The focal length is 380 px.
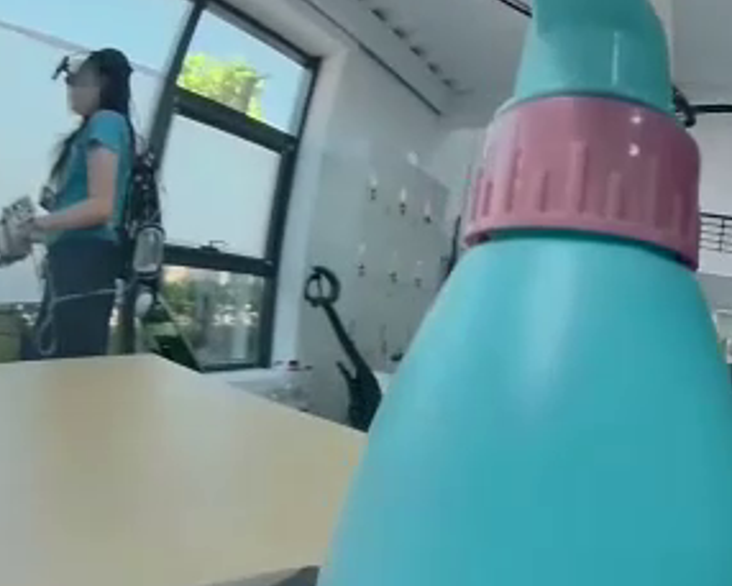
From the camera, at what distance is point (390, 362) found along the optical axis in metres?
2.519

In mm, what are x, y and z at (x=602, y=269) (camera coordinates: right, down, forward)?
(33, -5, 49)

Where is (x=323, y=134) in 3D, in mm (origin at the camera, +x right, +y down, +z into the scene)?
(-276, -947, 2404)

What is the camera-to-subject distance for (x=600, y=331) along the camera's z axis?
4.6cm

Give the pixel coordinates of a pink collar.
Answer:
(582, 180)

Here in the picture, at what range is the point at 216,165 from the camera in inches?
87.62

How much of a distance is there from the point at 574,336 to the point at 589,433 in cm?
1.4

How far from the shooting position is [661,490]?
0.118 ft

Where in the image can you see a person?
(85, 205)

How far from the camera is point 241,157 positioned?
2.332 meters

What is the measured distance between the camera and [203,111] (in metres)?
2.101

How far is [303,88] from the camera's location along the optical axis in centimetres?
253.0

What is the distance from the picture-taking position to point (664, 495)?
3.6 centimetres
